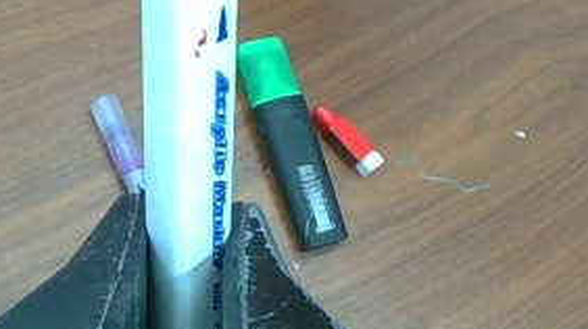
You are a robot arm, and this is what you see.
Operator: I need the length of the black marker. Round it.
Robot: Measured end to end, the black marker is approximately 0.11 meters.
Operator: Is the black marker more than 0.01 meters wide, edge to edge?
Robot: yes
